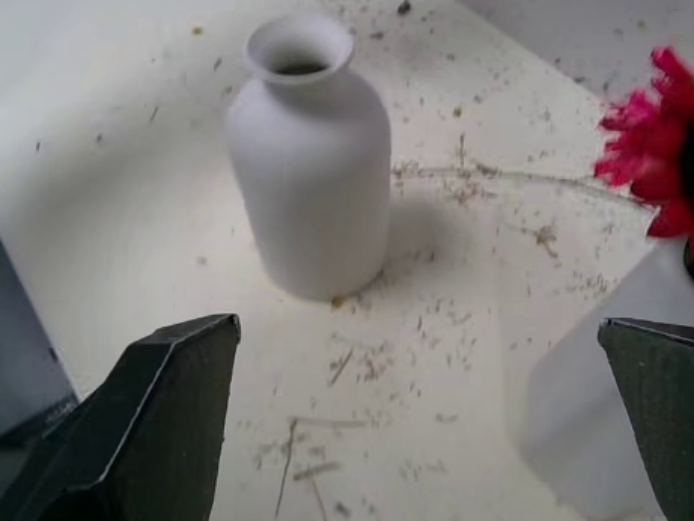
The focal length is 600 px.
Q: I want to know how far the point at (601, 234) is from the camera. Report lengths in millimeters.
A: 348 millimeters
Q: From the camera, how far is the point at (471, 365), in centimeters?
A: 30.2 centimeters
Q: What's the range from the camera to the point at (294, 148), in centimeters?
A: 24.4 centimeters
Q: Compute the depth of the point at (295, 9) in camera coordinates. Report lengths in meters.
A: 0.496 meters
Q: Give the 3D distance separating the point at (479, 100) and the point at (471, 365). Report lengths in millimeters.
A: 207 millimeters
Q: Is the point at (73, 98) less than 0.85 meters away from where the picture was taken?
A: yes
